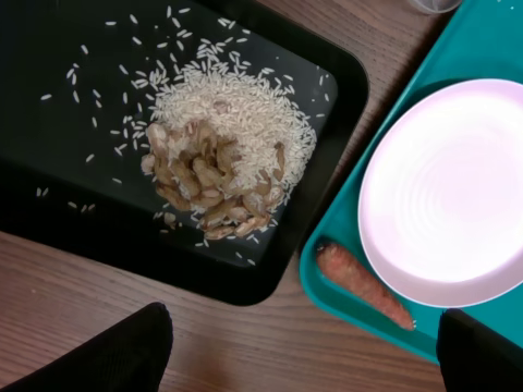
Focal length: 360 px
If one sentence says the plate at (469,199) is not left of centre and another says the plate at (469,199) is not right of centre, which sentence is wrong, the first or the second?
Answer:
The second.
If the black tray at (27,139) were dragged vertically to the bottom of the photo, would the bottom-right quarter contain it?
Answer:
No.
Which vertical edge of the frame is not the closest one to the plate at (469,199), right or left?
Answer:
Left.
